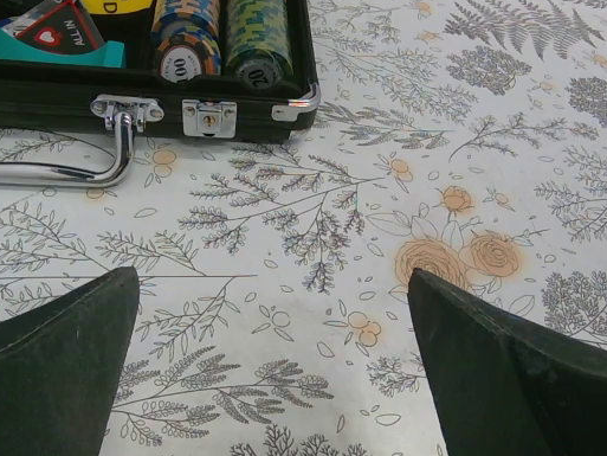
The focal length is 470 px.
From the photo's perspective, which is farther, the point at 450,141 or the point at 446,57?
the point at 446,57

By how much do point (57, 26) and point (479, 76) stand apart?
0.293 metres

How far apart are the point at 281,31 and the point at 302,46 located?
0.019 m

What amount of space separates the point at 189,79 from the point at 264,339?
0.136 m

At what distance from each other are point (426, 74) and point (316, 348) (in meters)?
0.229

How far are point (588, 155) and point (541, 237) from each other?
0.306 feet

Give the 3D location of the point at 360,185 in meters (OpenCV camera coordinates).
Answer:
(0.032, -0.025, 0.270)

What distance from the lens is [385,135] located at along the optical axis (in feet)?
0.977

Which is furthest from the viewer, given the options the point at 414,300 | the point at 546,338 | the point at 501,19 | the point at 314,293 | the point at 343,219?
the point at 501,19

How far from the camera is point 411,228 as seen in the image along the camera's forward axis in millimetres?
259

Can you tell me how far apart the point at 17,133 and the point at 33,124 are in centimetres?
1.2

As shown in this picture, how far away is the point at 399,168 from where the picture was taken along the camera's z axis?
0.283m

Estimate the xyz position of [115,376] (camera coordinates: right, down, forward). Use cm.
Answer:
(-5.3, 4.2, 12.8)

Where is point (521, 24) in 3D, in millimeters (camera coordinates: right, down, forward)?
(189, -177, 409)

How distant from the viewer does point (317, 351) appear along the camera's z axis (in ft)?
0.688

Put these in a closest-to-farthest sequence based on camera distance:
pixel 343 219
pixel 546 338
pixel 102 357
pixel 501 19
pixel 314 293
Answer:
pixel 546 338
pixel 102 357
pixel 314 293
pixel 343 219
pixel 501 19

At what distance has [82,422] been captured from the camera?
0.106m

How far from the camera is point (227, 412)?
7.40 inches

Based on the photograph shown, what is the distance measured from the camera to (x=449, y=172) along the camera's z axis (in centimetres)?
28.9

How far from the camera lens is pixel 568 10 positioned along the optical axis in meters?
0.438

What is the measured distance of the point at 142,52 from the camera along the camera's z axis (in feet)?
0.888

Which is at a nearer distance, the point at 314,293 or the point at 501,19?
the point at 314,293

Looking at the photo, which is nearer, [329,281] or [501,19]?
[329,281]
